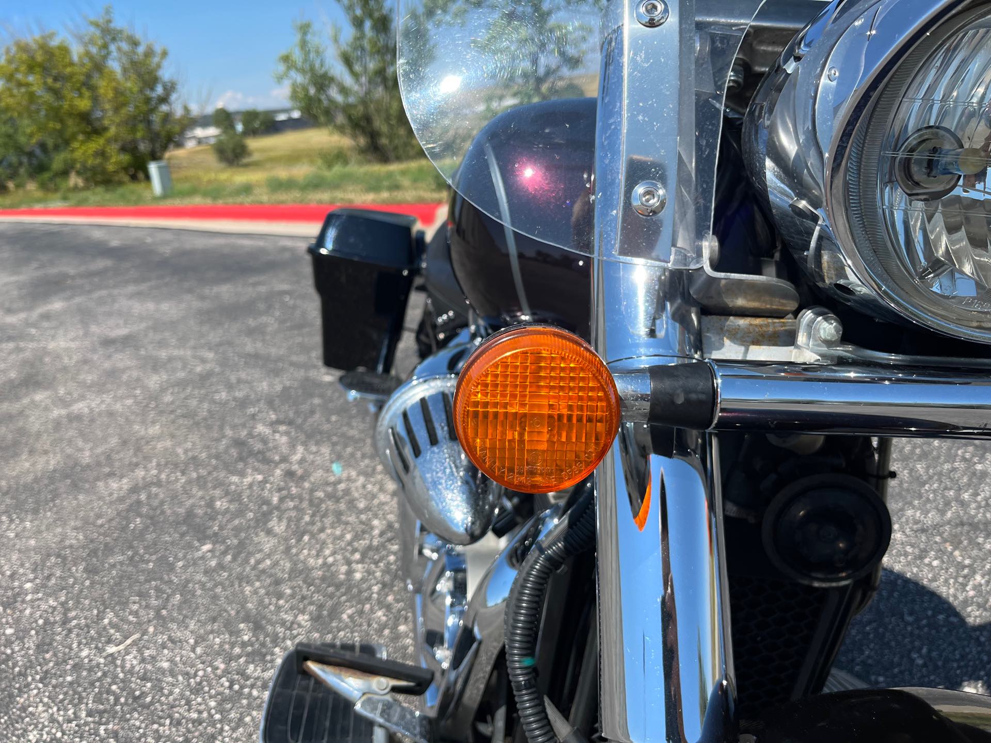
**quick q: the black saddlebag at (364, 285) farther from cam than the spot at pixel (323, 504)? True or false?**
false

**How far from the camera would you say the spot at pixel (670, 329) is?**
roughly 132.2cm

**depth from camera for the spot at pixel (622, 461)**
roughly 130.8cm

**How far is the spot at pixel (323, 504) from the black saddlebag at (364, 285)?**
roughly 64.9cm

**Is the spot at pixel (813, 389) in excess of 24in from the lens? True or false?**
true

